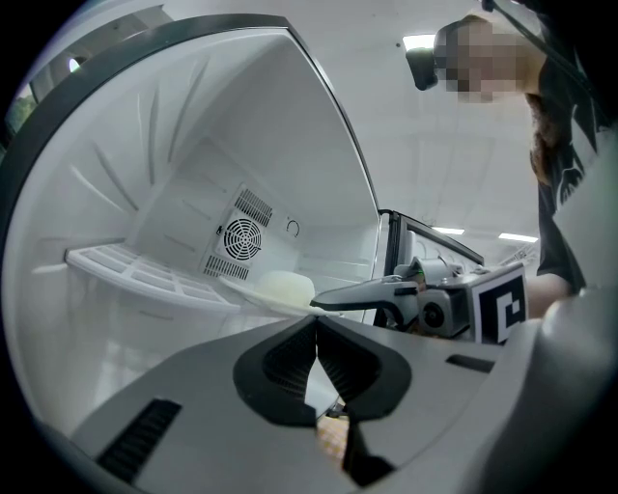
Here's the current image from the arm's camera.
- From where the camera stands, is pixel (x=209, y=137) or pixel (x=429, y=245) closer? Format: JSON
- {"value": "pixel (x=209, y=137)"}
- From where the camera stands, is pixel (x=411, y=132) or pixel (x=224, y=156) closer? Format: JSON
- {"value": "pixel (x=224, y=156)"}
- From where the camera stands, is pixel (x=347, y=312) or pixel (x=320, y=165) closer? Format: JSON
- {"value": "pixel (x=320, y=165)"}
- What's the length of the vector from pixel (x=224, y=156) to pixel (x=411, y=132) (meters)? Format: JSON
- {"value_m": 2.647}
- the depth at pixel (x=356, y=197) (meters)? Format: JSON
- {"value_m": 0.281}
